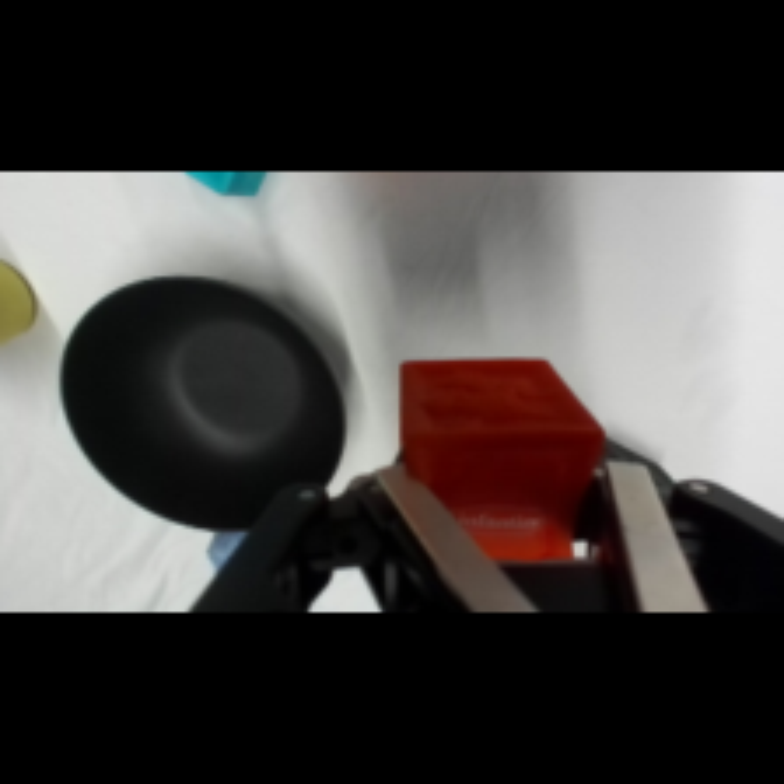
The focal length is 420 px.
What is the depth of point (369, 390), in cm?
31.9
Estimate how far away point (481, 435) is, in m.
0.11
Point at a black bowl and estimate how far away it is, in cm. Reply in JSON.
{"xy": [197, 400], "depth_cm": 32.4}
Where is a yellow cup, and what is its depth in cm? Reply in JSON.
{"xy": [19, 299], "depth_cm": 28.6}
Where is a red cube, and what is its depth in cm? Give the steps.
Position in the image: (509, 446)
Edges: (407, 462), (596, 462)
Span in the image = 596 - 407 = 189 px
True span ≈ 5.0 cm
Distance from the camera = focal length × true span / span in the image = 420 × 5.0 / 189 = 11.1 cm
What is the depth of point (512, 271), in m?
0.28
